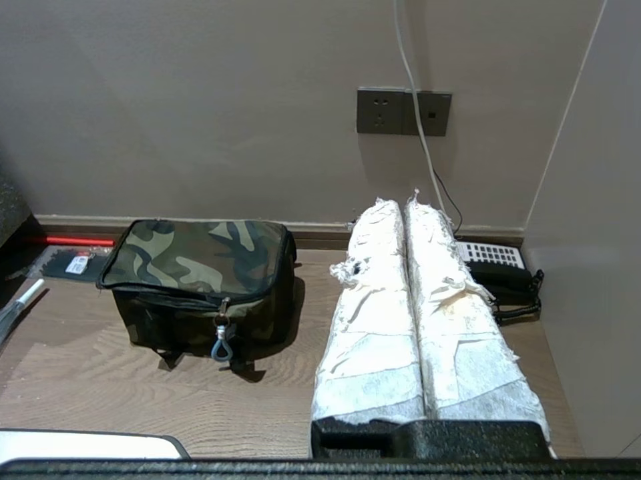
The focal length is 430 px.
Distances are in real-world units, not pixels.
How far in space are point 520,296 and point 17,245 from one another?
118.1cm

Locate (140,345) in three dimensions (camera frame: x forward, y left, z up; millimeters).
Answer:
(898, 356, -211)

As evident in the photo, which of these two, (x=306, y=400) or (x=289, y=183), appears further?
(x=289, y=183)

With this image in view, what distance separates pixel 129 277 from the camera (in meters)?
0.798

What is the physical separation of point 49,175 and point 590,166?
1.098 m

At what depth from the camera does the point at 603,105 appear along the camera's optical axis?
25.45 inches

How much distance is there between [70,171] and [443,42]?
2.690ft

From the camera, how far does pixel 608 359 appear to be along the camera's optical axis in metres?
0.616

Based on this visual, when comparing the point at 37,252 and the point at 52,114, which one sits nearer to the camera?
the point at 52,114

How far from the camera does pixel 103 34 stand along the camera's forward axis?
77.3 cm

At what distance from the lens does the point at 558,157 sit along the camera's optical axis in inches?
31.88

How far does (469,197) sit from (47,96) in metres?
0.871

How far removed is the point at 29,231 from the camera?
110.8cm

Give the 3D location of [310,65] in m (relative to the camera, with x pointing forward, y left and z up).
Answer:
(0.771, 0.015, 0.310)

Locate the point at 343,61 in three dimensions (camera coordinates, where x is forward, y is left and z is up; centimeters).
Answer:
(75.8, -4.2, 31.4)

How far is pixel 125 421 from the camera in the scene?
2.566 ft

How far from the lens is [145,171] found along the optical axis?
0.972m

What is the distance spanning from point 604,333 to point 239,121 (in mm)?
749

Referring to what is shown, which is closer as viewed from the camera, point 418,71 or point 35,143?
point 418,71

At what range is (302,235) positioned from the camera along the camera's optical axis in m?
1.048

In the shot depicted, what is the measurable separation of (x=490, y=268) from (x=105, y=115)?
33.06 inches
